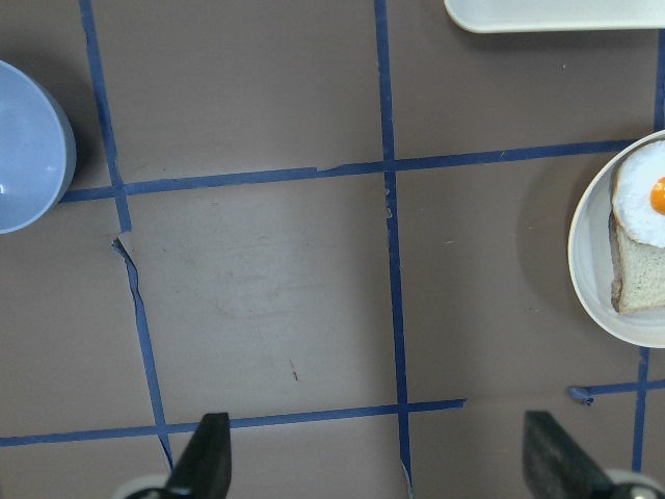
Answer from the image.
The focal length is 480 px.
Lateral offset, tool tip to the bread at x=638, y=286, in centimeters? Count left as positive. -26.3
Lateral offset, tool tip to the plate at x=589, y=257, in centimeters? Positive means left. -21.8
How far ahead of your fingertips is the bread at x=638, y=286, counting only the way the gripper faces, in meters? 0.275
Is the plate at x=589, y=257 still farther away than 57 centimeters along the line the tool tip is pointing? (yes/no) No
